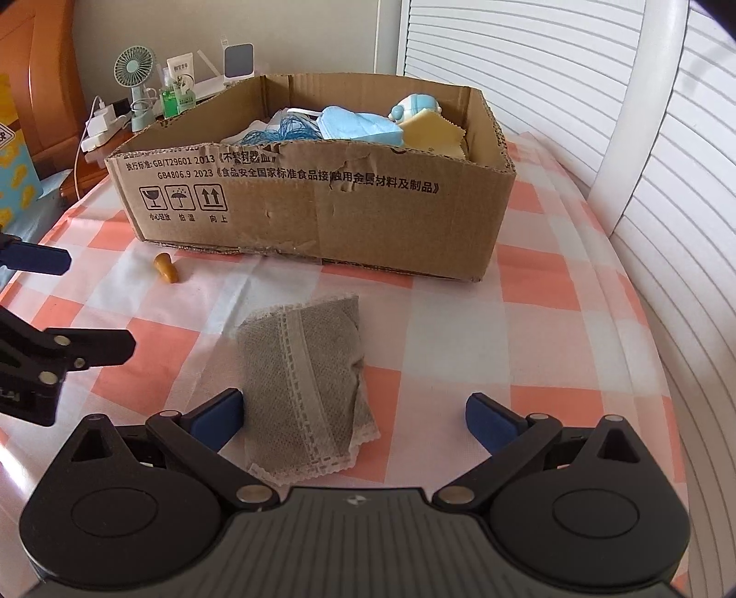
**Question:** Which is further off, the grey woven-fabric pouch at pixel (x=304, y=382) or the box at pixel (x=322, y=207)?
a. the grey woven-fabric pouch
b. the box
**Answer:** b.

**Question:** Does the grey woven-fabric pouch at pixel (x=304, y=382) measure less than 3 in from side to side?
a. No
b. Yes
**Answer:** b.

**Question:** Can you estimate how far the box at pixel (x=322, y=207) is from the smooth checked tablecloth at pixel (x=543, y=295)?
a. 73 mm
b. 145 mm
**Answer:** b.

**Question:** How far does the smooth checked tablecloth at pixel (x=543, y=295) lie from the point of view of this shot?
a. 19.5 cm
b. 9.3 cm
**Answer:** a.

